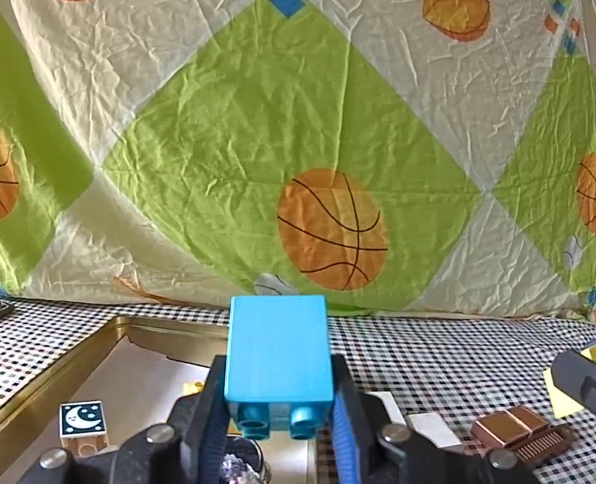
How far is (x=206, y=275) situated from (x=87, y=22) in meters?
0.403

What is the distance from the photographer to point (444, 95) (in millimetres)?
459

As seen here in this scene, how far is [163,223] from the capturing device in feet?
1.459

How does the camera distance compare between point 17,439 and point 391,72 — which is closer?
point 17,439

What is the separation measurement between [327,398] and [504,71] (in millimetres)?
598

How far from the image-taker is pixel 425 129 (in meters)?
0.462

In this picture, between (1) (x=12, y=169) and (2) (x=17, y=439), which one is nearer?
(2) (x=17, y=439)

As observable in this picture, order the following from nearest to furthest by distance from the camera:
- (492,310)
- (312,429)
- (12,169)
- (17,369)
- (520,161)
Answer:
(312,429)
(17,369)
(12,169)
(520,161)
(492,310)

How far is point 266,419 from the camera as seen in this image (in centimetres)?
9.7

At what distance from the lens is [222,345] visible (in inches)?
13.26

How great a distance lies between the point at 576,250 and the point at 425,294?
1.167 ft

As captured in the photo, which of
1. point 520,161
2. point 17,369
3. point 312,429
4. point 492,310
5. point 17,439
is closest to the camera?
point 312,429

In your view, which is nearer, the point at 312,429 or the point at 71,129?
the point at 312,429

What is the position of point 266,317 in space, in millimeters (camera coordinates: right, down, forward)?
(-10, 24, 111)

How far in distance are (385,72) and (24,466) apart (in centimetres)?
56.2

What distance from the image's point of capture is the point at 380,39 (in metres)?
0.432

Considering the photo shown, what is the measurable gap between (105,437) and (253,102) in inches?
15.23

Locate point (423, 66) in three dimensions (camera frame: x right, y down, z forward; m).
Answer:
(0.180, -0.253, 0.448)

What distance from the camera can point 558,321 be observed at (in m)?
0.523

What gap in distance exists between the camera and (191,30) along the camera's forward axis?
39.0 centimetres

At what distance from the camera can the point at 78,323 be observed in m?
0.394

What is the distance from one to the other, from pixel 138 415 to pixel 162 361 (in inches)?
3.32

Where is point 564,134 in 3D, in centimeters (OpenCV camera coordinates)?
(48.7, -20.9, 50.2)
